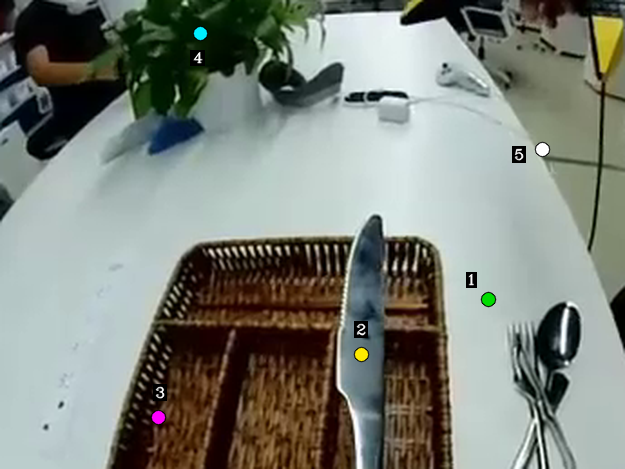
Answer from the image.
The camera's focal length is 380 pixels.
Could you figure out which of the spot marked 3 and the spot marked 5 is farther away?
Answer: The spot marked 5.
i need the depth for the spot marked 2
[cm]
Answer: 13.3cm.
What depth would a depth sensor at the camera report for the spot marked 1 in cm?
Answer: 33.7cm.
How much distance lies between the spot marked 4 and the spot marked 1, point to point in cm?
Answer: 56.0cm.
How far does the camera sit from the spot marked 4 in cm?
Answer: 53.4cm.
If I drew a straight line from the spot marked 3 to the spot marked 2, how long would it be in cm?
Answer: 25.6cm.
